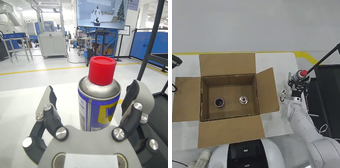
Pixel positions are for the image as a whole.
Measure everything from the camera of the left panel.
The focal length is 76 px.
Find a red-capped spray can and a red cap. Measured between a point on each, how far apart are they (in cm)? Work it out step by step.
Red-capped spray can: pixel (99, 95), depth ≈ 9.3 cm
Red cap: pixel (102, 72), depth ≈ 8.9 cm
Offset in the image plane ≈ 2.9 cm
Depth offset = 9.3 - 8.9 = 0.4 cm
Distance = sqrt(offset in the image plane^2 + depth offset^2) = sqrt(2.9^2 + 0.4^2) = 2.9 cm
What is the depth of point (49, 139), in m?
0.177
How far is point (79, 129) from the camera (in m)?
0.199
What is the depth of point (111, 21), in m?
2.181
